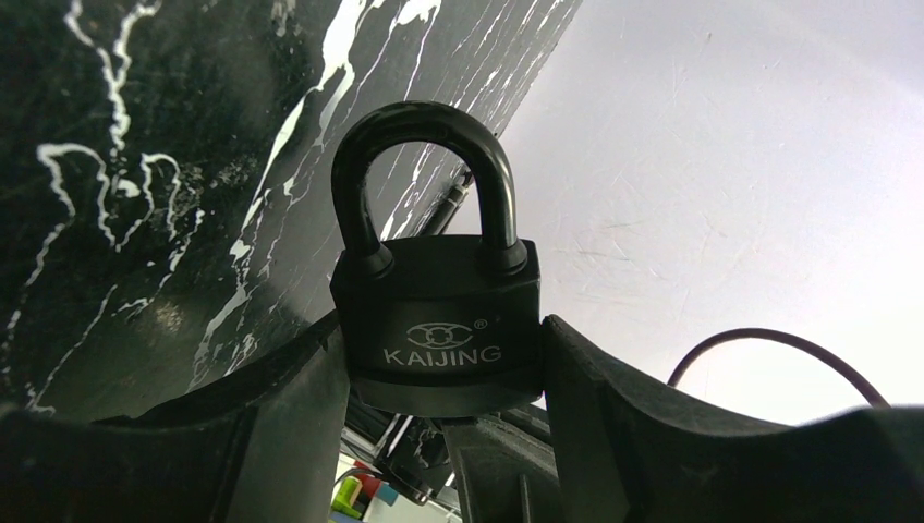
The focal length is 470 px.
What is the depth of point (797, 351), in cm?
61.2
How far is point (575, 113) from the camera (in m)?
0.595
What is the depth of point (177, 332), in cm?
9.3
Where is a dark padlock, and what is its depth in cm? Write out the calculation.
Pixel: (434, 293)
Endpoints: (338, 261), (537, 256)
Apparent span = sqrt((537 - 338)**2 + (261 - 256)**2) = 199 px
True span ~ 5.0 cm
Depth = focal length * true span / apparent span = 470 * 5.0 / 199 = 11.8 cm
